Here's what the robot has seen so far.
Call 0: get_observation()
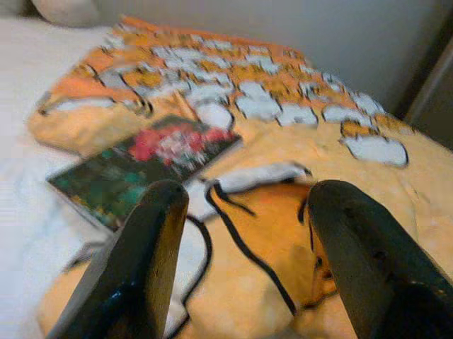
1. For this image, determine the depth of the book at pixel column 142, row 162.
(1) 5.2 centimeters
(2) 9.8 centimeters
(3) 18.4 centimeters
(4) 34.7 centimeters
4
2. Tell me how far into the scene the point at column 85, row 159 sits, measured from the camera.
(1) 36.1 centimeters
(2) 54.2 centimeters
1
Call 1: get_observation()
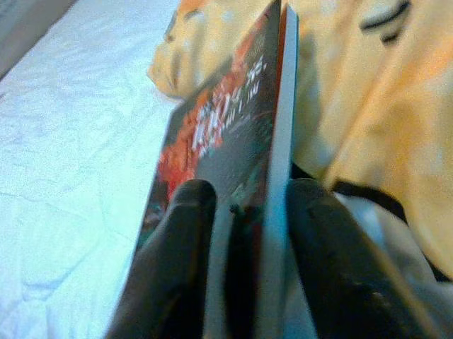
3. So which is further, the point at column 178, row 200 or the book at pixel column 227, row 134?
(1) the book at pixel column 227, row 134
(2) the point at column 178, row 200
1
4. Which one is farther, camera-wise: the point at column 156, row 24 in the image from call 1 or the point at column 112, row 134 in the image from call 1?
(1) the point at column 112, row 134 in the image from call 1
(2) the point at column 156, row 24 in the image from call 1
2
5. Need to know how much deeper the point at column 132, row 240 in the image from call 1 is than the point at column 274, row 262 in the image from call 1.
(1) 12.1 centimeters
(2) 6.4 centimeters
1
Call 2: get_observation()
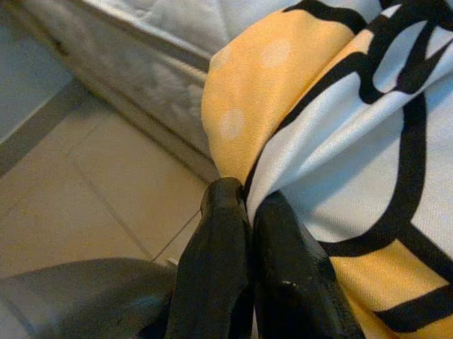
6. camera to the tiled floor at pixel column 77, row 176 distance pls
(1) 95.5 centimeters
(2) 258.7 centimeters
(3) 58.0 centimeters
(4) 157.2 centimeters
1
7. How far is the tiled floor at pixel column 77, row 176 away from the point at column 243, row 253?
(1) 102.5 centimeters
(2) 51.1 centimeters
1
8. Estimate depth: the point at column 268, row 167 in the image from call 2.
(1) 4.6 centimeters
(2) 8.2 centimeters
2
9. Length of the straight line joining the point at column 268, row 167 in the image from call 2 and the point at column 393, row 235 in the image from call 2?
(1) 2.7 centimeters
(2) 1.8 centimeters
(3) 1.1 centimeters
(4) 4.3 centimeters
4
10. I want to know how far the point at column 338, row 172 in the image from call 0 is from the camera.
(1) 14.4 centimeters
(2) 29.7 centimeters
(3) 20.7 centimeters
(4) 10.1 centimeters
2
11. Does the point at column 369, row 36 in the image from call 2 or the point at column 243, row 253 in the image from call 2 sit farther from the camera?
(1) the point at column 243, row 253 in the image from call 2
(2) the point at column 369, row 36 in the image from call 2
2
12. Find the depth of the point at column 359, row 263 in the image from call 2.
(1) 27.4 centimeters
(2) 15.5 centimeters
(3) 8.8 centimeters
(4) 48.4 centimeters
3
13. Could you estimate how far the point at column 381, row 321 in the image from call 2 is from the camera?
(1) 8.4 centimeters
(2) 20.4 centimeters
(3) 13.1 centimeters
1
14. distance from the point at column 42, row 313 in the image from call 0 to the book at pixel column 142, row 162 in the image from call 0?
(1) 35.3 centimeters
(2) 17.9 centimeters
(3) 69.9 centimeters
2
